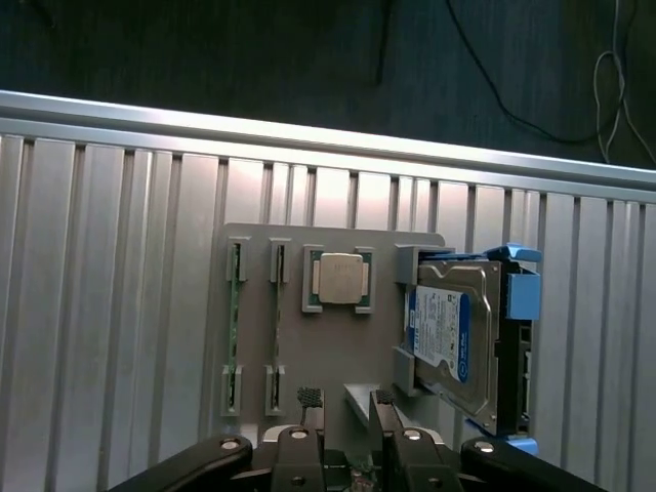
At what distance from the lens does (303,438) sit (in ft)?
0.330

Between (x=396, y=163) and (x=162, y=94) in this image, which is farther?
(x=162, y=94)

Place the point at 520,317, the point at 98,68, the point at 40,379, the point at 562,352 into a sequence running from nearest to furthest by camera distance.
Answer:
1. the point at 520,317
2. the point at 40,379
3. the point at 562,352
4. the point at 98,68

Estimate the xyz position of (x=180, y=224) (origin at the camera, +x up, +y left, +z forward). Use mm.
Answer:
(22, 128, 351)

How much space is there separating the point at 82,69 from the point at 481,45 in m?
1.256

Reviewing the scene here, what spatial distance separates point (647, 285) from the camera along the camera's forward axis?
431 mm

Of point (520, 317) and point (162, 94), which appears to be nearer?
point (520, 317)

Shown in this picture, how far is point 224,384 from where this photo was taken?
1.090ft

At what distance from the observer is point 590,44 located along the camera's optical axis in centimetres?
145.3

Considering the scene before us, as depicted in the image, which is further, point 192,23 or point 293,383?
point 192,23

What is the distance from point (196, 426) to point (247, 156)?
24.2 cm

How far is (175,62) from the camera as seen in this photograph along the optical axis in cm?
118.2

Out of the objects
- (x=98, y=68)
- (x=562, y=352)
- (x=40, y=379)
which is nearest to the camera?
(x=40, y=379)

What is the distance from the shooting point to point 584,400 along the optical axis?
0.415 meters

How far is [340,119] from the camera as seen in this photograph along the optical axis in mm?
1259

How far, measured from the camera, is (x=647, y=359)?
42.8cm

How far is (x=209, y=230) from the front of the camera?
35.5 centimetres

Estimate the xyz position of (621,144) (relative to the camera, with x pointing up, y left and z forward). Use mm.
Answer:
(388, -1071, 1451)

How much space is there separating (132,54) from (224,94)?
0.283 meters

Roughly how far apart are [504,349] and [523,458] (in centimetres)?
14.8

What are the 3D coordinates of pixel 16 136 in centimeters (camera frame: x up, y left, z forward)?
(9.5, 25.8, 33.2)

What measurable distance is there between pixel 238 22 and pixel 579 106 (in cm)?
120.5

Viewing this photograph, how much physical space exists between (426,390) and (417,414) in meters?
0.054
